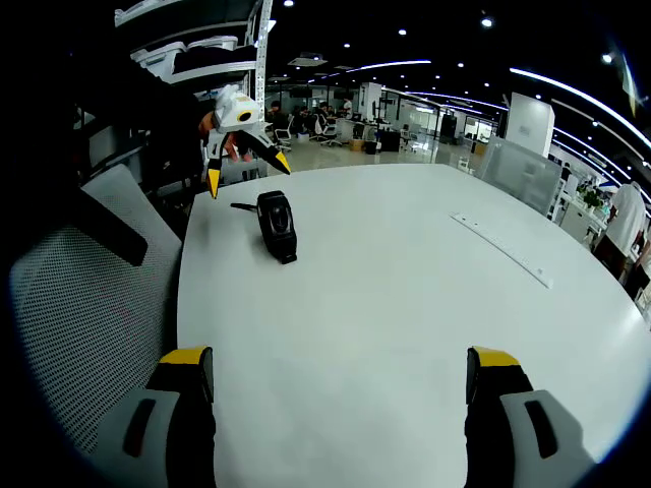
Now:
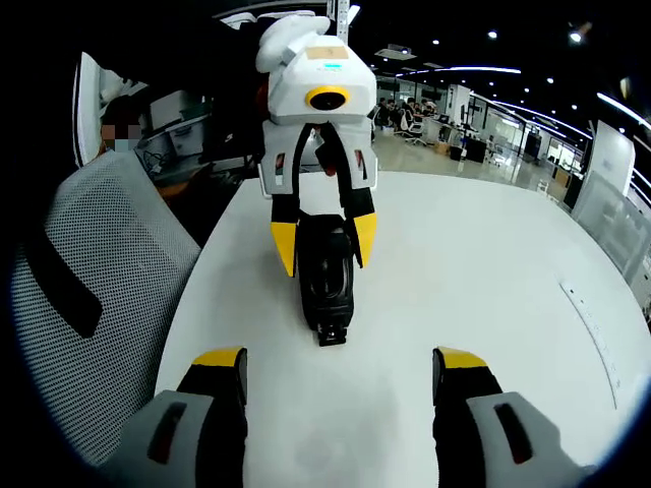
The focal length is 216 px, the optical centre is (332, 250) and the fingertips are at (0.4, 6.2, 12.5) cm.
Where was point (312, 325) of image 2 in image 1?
[275, 255]
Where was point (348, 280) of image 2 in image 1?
[290, 221]
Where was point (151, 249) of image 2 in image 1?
[148, 245]
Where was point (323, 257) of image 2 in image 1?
[275, 207]
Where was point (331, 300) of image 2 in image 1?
[282, 232]
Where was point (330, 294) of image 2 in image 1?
[282, 226]
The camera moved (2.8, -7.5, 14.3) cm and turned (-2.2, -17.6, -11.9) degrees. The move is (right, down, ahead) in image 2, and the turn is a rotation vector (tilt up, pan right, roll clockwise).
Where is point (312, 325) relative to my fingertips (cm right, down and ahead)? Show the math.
Same point in image 1: (275, 255)
Lens distortion: small
With the camera's turn undone = (275, 255) rotated by (2.2, 17.6, 11.9) degrees = (343, 242)
Shift in y = 242 - 325 = -83 px
Pixels from centre = 242 - 250 = -8 px
Depth = (focal length × move down - pixels from centre × move ahead) / shift = (216 × (-7.5) - (-8) × 14.3) / (-83) = (-1620 - (-114.4)) / (-83) = -1505.6 / (-83) = 18.1 cm
Right of the camera ≈ -1.8 cm
Down from the camera ≈ 6.7 cm
Offset = (right, down, depth) - fingertips = (-1.8, 6.7, 18.1) - (0.4, 6.2, 12.5) = (-2.2, 0.5, 5.6) cm
Is that point where the fingertips would close? no
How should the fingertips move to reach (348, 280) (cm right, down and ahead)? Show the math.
Same point in image 1: (290, 221)
Lens distortion: small
With the camera's turn undone = (290, 221) rotated by (2.2, 17.6, 11.9) degrees = (364, 212)
Shift in y = 212 - 280 = -68 px
Pixels from centre = 212 - 250 = -38 px
Depth = (focal length × move down - pixels from centre × move ahead) / shift = (216 × (-7.5) - (-38) × 14.3) / (-68) = (-1620 - (-543.4)) / (-68) = -1076.6 / (-68) = 15.8 cm
Right of the camera = (x - centre x) × depth / focal length = (348 - 332) × 15.8 / 216 = 1.2 cm
Down from the camera = (y - centre y) × depth / focal length = (280 - 250) × 15.8 / 216 = 2.2 cm
Offset = (right, down, depth) - fingertips = (1.2, 2.2, 15.8) - (0.4, 6.2, 12.5) = (0.8, -4.0, 3.3) cm
Is that point where the fingertips would close? no
